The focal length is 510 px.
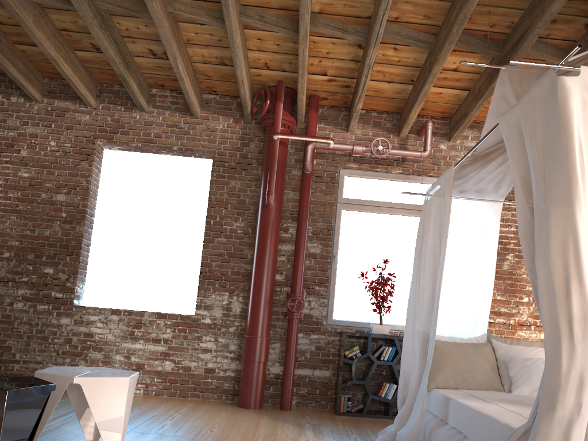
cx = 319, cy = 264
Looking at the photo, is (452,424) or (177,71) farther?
(177,71)

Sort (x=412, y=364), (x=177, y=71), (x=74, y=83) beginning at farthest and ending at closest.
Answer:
(x=74, y=83) → (x=177, y=71) → (x=412, y=364)

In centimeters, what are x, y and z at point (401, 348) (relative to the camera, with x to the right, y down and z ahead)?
(90, 92, 552)

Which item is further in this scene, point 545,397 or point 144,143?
point 144,143

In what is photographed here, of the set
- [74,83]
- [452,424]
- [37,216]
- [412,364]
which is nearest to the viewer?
[452,424]

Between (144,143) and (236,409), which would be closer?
(236,409)

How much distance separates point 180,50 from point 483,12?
266 centimetres

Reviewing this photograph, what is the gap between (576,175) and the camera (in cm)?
209

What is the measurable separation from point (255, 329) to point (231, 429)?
4.16 ft

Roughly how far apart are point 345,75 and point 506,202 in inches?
81.2

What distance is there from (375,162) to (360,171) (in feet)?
0.63

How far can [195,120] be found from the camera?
570 centimetres

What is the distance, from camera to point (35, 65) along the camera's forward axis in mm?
5418

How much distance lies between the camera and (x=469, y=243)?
438 cm

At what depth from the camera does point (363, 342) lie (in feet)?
18.1

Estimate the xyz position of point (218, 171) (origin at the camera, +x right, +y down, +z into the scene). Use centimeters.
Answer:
(-113, -104, 565)

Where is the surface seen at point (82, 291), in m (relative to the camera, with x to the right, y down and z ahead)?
(-2.62, 0.30, 5.62)

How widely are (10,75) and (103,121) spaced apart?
3.10ft

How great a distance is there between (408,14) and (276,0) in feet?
3.55

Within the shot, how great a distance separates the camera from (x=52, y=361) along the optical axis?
5.33 m

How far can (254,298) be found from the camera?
5216 millimetres

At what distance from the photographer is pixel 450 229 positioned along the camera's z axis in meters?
4.40

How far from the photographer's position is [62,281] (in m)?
5.42
